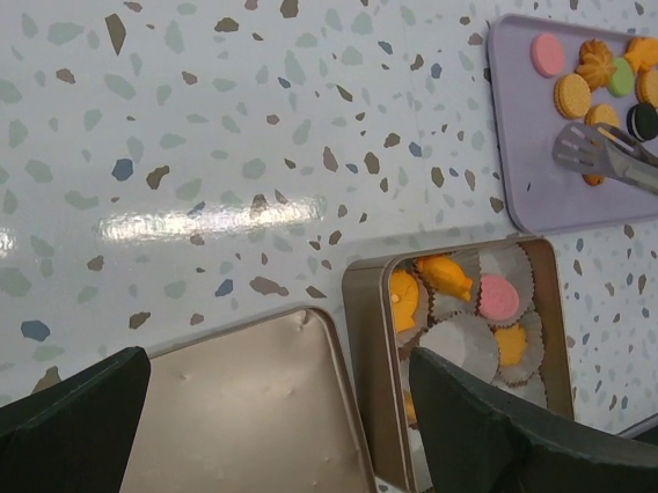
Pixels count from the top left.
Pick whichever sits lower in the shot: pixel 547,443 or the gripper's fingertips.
pixel 547,443

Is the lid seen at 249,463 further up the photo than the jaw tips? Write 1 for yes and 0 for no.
0

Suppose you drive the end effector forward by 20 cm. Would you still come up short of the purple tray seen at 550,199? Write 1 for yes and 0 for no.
1

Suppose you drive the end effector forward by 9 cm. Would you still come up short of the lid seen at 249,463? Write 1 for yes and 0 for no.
0

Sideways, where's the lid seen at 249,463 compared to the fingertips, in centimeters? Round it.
left: 3 cm

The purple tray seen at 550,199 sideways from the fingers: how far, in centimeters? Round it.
right: 27 cm

